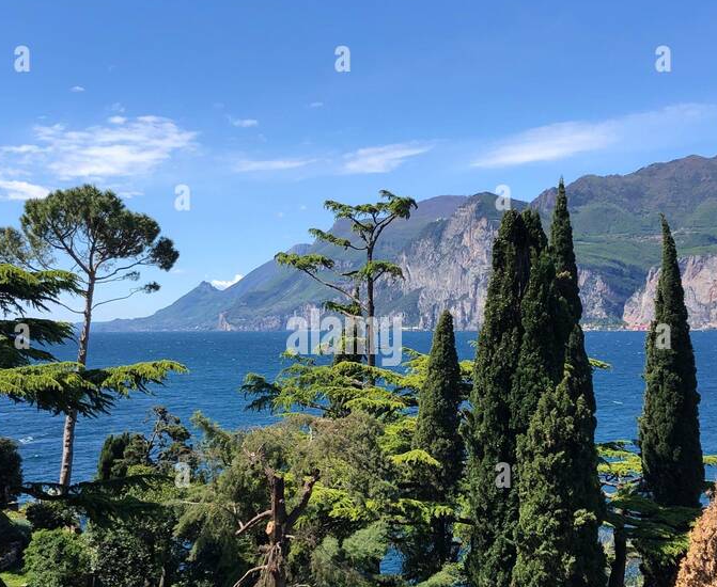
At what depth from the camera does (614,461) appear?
28455 millimetres

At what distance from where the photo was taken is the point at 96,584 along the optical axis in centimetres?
2165

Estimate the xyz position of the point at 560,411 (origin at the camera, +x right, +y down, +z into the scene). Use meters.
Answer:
(4.55, 2.68, 20.03)

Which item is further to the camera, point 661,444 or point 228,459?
point 661,444

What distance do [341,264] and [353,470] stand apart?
64.8 feet

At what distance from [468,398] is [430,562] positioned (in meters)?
5.21

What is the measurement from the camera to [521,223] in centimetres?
2266

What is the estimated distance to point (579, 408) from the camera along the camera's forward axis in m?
20.1

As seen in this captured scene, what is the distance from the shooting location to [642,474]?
2549 centimetres

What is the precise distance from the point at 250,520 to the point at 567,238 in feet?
41.7

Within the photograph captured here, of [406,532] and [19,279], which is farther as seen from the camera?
[406,532]

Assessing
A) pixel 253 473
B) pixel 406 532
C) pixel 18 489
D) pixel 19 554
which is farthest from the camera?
pixel 19 554

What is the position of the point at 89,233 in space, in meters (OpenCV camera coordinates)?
(-9.76, -2.14, 32.60)

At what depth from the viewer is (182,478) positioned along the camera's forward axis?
67.4ft

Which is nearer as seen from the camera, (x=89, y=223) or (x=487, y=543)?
(x=487, y=543)

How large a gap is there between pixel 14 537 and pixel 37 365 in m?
16.3

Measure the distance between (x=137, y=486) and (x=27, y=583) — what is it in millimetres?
9023

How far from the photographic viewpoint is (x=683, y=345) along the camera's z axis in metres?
25.3

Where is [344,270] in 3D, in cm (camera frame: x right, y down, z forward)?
(-61, -94, 3929)

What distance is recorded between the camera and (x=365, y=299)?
38.9 metres

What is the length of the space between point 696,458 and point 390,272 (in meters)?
15.0

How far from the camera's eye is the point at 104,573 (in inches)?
849

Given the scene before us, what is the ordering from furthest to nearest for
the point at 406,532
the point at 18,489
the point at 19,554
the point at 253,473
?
the point at 19,554 → the point at 406,532 → the point at 253,473 → the point at 18,489
